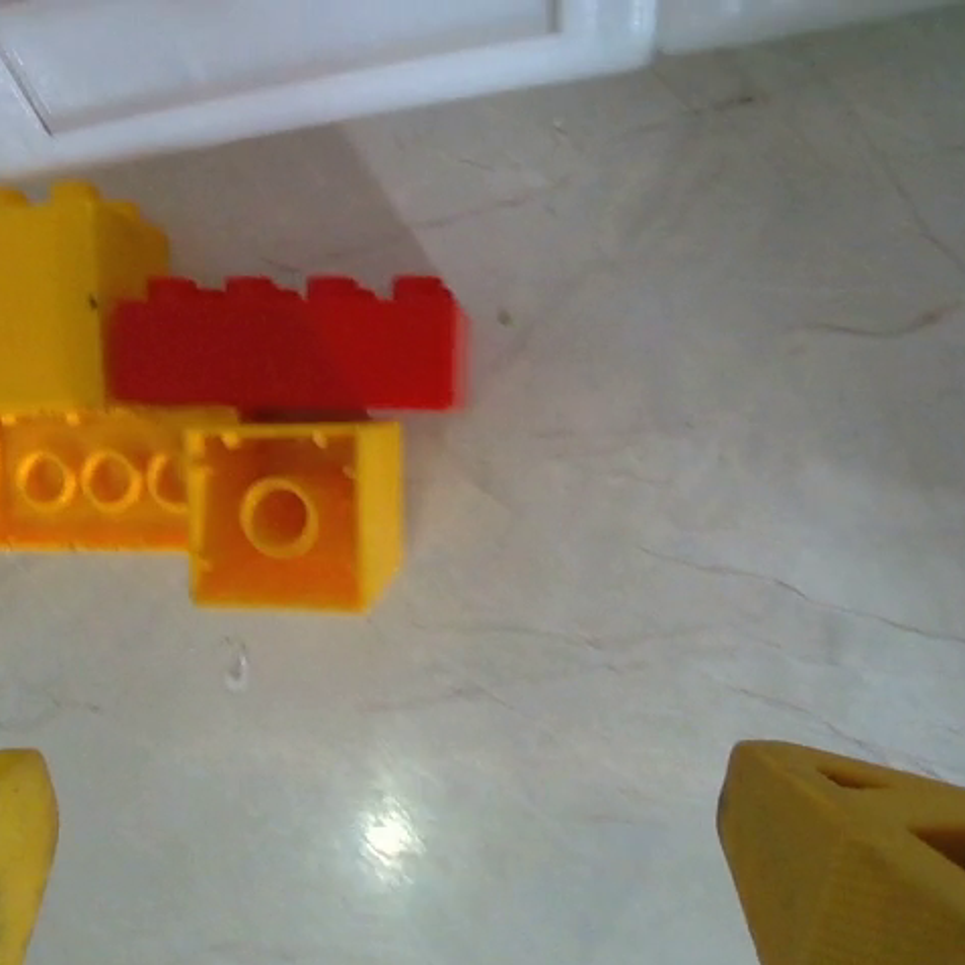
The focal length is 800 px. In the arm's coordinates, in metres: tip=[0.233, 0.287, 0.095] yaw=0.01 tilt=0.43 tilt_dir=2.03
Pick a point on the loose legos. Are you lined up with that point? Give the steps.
Loose legos: pixel (100, 483)
Where the gripper would land: (458, 621)
Gap right in the picture ≈ -0.077 m
Gap up in the picture ≈ 0.031 m
Picture right, in the arm's axes = (cos(yaw), sin(yaw)) = (cos(0.01), sin(0.01)) = (1.000, 0.010)
Picture up, in the arm's axes = (-sin(yaw), cos(yaw)) = (-0.010, 1.000)
Move = gap right × picture right + gap up × picture up = -0.077 × (1.000, 0.010) + 0.031 × (-0.010, 1.000) = (-0.077, 0.030) m
Target = tip + move = (0.233, 0.287) + (-0.077, 0.030) = (0.156, 0.317) m
Length of the move = √((-0.077)² + 0.030²) = 0.083 m
Lined up (within 0.02 m)? 0.083 ≥ 0.02, so no
